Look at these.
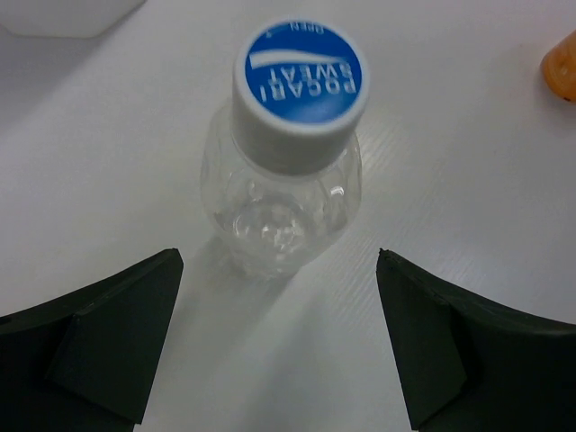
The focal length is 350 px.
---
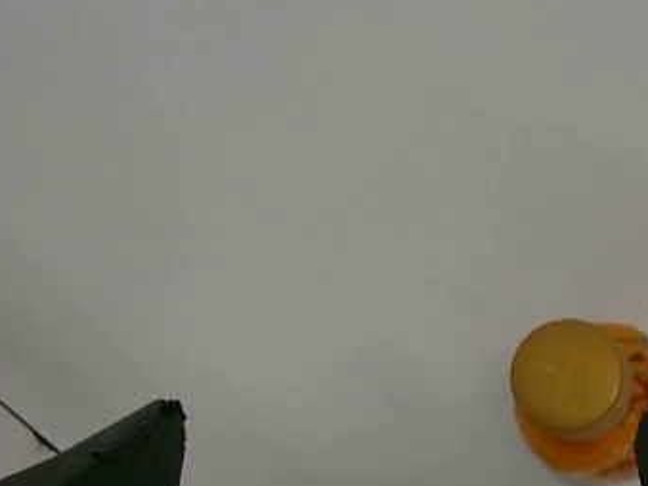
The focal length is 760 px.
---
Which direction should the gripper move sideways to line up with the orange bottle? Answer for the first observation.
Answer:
Right
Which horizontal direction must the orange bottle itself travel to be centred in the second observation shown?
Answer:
Left
